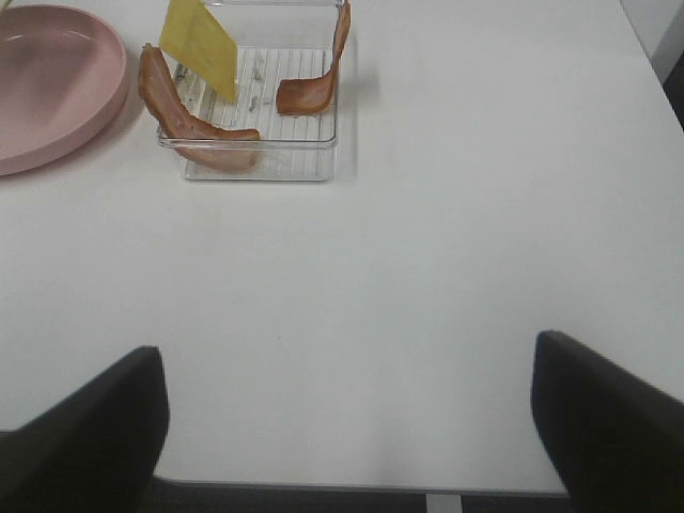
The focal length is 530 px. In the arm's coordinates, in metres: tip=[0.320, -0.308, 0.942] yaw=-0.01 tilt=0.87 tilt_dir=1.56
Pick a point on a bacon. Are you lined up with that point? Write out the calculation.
Bacon: at (191, 134)
Going straight down, the gripper lands at: (331, 471)
Error right in the image ≈ -0.107 m
Error up in the image ≈ 0.232 m
Image right, in the arm's axes = (cos(yaw), sin(yaw)) = (cos(-0.01), sin(-0.01)) = (1.000, -0.010)
Image up, in the arm's axes = (-sin(yaw), cos(yaw)) = (0.010, 1.000)
Move = error right × image right + error up × image up = -0.107 × (1.000, -0.010) + 0.232 × (0.010, 1.000) = (-0.105, 0.233) m
New position = tip + move = (0.320, -0.308) + (-0.105, 0.233) = (0.215, -0.075) m
Length of the move = √((-0.105)² + 0.233²) = 0.256 m
Lined up (within 0.02 m)? 0.256 ≥ 0.02, so no
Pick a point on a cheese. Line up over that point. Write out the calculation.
Cheese: at (198, 44)
Going straight down, the gripper lands at: (331, 471)
Error right in the image ≈ -0.115 m
Error up in the image ≈ 0.330 m
Image right, in the arm's axes = (cos(yaw), sin(yaw)) = (cos(-0.01), sin(-0.01)) = (1.000, -0.010)
Image up, in the arm's axes = (-sin(yaw), cos(yaw)) = (0.010, 1.000)
Move = error right × image right + error up × image up = -0.115 × (1.000, -0.010) + 0.330 × (0.010, 1.000) = (-0.112, 0.331) m
New position = tip + move = (0.320, -0.308) + (-0.112, 0.331) = (0.208, 0.023) m
Length of the move = √((-0.112)² + 0.331²) = 0.349 m
Lined up already (within 0.02 m)? 0.349 ≥ 0.02, so no
